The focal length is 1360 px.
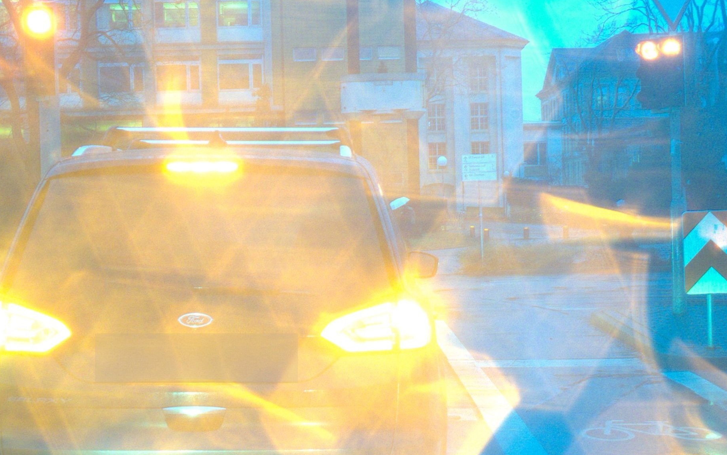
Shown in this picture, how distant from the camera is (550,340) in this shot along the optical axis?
1256 centimetres

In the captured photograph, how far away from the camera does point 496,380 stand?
41.1 ft

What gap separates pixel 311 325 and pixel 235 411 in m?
0.39

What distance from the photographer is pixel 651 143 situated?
1253cm

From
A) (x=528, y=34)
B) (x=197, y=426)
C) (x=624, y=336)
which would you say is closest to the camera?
(x=197, y=426)

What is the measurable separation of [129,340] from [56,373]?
28 cm

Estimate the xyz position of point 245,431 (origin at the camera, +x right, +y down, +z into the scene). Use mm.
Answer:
(-405, 697, 4692)

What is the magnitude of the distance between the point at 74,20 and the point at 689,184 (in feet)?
19.2

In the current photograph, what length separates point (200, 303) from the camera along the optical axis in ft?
15.5

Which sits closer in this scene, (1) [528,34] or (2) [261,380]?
(2) [261,380]

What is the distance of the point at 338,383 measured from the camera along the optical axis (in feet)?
15.6

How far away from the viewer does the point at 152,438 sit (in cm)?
463

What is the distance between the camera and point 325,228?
15.6 ft

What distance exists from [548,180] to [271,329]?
8333mm

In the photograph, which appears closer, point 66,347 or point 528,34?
point 66,347

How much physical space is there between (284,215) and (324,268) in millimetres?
238

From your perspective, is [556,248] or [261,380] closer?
[261,380]

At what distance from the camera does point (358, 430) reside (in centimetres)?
475

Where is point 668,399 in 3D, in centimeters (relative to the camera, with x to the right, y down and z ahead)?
(277, 155, 1241)

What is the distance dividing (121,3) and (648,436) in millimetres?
6265

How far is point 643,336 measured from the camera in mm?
12467

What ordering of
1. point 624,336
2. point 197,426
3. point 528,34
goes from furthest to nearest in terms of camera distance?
point 528,34 > point 624,336 > point 197,426

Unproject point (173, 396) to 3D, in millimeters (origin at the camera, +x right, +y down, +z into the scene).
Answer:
(-655, 579, 4699)
